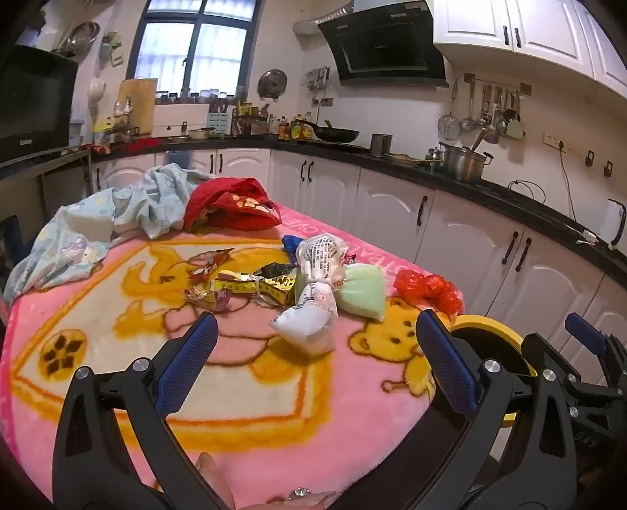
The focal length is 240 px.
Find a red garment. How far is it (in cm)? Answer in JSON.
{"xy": [235, 207], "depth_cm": 49.7}
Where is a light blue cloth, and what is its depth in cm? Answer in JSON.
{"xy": [117, 220], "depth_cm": 39.4}
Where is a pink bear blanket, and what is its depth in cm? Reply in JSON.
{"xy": [242, 392], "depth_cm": 20.4}
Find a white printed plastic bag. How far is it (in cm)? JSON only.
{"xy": [313, 305], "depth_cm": 25.1}
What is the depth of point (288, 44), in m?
1.759
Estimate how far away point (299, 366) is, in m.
0.248
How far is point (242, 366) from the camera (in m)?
0.235
